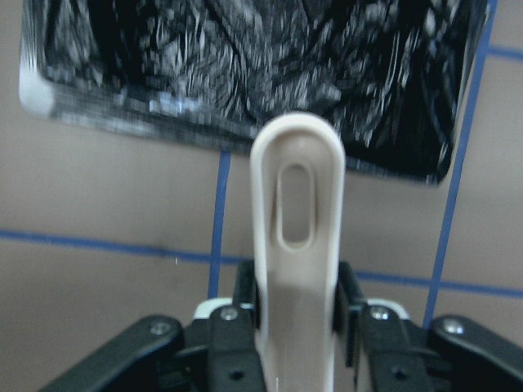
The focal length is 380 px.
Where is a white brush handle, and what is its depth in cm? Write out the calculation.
Pixel: (297, 155)
Edge pixels: (255, 252), (338, 252)
Size in pixels = 338 − 255 = 83 px
Physical size ≈ 3.1 cm
Distance = focal length × physical size / size in pixels = 380 × 3.1 / 83 = 14.2 cm
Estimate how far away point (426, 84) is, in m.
0.358
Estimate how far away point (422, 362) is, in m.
0.085
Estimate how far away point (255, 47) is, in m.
0.350
